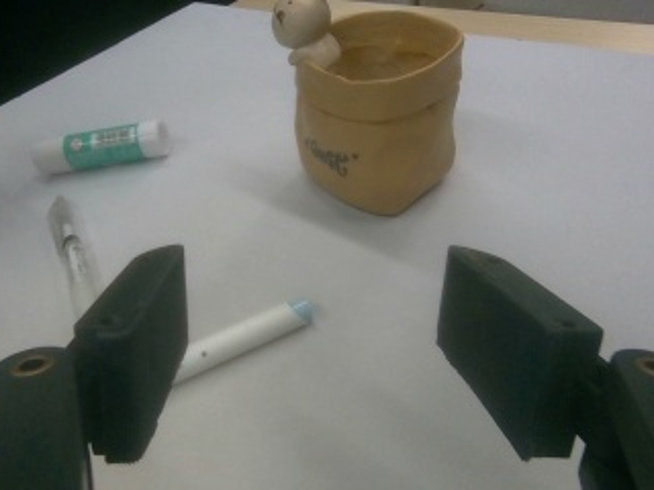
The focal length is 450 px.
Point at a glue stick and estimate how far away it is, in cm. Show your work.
Position in the image: (127, 143)
Edge pixels: (97, 129), (103, 165)
Size in pixels = sqrt((103 - 97)**2 + (165 - 129)**2) = 36 px
Actual size ~ 2.5 cm
Depth = focal length * actual size / size in pixels = 450 * 2.5 / 36 = 31.2 cm
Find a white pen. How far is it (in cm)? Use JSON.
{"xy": [287, 317], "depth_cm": 19.0}
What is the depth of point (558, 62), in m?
0.307
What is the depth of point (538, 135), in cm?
25.7
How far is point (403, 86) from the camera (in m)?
0.182
